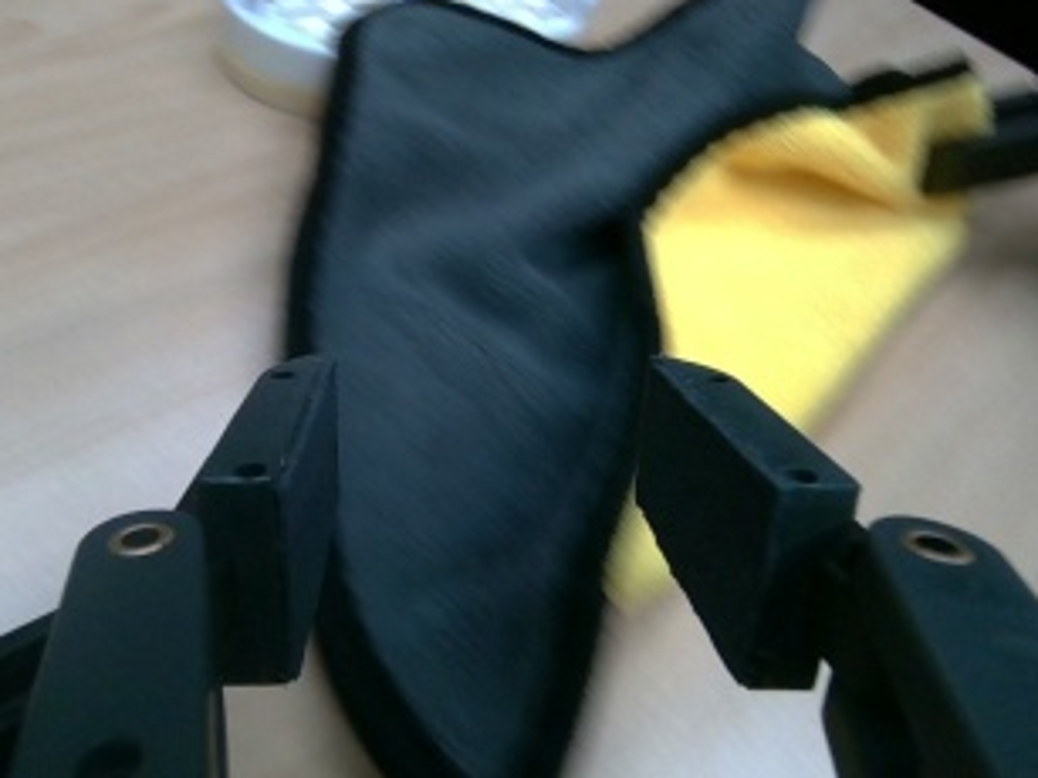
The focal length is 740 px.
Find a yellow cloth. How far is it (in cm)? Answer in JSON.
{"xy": [799, 241], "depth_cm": 26.0}
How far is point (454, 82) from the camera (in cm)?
25.2
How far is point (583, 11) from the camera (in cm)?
31.0
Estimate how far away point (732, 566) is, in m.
0.078
